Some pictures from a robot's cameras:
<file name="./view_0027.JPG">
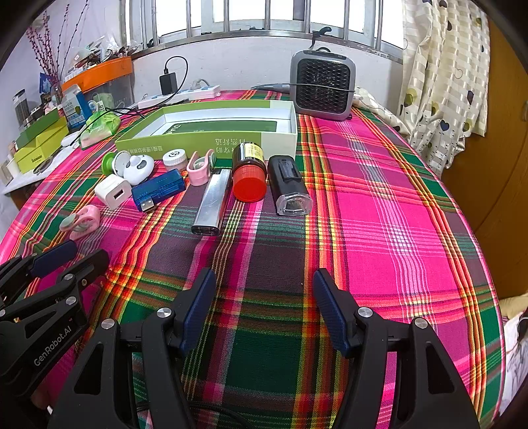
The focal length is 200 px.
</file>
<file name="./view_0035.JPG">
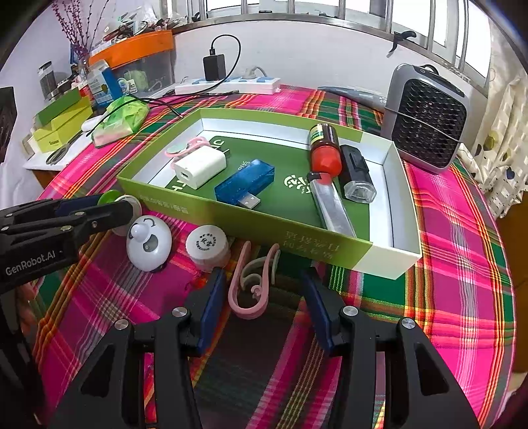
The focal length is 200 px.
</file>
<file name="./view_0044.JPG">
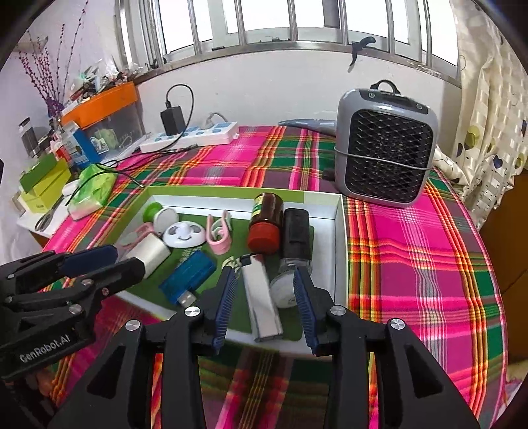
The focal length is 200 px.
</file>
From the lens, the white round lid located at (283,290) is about 140 millimetres away.
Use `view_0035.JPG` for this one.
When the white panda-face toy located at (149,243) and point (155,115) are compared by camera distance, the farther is point (155,115).
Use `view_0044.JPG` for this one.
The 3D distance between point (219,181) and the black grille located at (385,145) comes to 221 millimetres.
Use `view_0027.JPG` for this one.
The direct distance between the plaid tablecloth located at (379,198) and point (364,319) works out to 148 millimetres.
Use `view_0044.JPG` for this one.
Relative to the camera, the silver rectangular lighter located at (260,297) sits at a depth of 150 millimetres.
